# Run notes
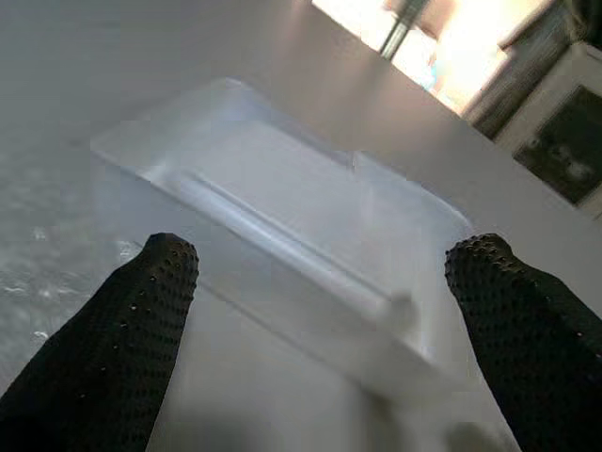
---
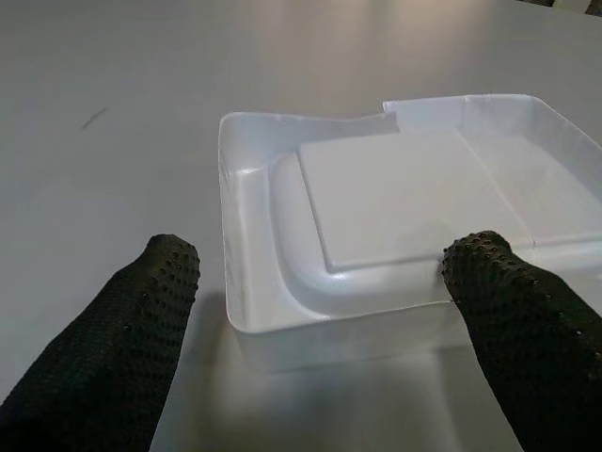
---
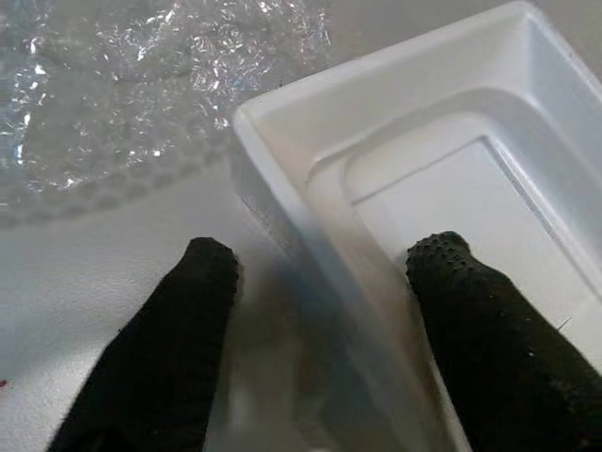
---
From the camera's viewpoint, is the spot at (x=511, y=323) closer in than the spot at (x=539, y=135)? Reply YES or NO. YES
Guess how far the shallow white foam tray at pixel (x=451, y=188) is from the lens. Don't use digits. five inches
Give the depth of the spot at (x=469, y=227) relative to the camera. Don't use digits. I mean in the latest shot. five inches
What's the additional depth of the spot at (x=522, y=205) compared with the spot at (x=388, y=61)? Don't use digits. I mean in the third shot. one inch
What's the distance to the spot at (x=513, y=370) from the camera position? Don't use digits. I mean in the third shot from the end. three inches
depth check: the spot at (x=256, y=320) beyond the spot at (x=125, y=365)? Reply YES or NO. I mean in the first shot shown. YES
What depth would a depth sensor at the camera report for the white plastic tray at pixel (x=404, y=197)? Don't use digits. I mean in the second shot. five inches
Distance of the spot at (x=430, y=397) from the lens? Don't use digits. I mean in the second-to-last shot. four inches
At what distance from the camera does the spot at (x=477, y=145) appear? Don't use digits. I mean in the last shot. six inches
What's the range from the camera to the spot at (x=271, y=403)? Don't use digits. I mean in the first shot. four inches
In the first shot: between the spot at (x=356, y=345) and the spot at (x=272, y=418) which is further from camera the spot at (x=356, y=345)
